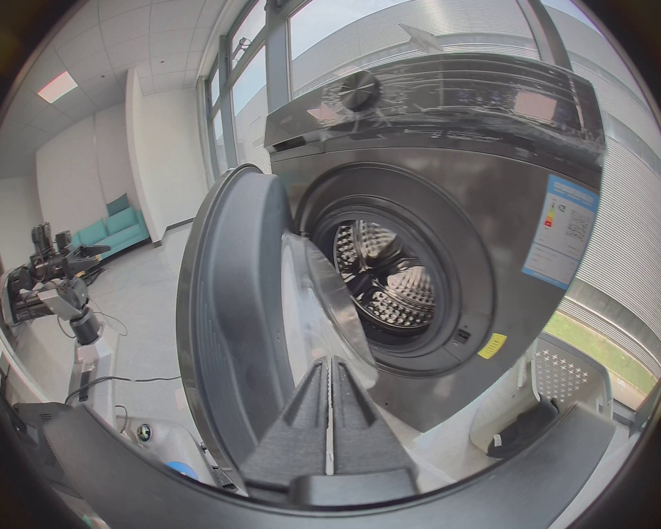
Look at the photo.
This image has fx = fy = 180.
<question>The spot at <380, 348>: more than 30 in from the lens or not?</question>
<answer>no</answer>
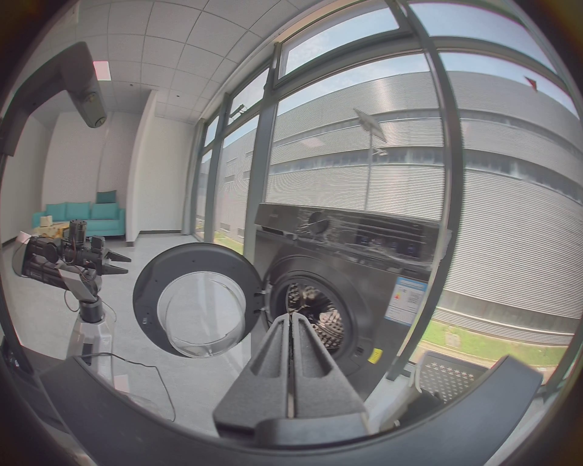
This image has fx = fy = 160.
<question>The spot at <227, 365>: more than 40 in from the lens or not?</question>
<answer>no</answer>
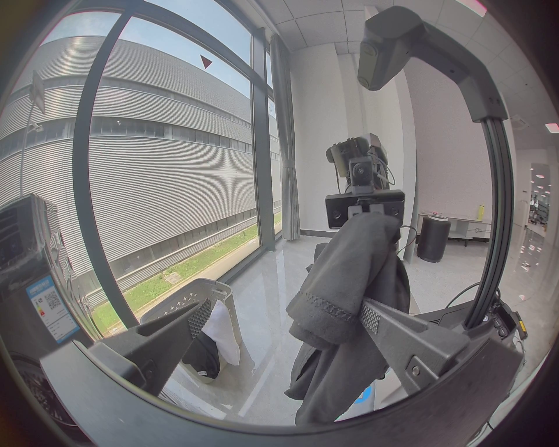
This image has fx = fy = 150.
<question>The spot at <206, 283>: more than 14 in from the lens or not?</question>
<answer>yes</answer>
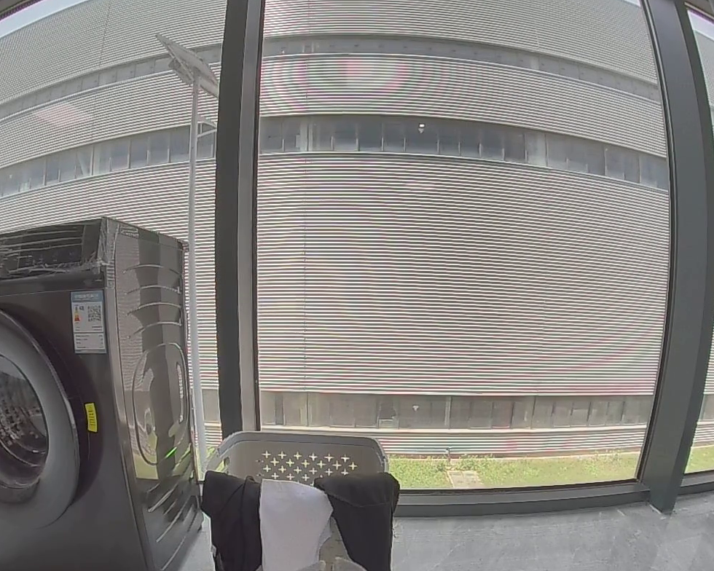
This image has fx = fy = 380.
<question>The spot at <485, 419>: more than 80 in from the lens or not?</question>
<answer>no</answer>
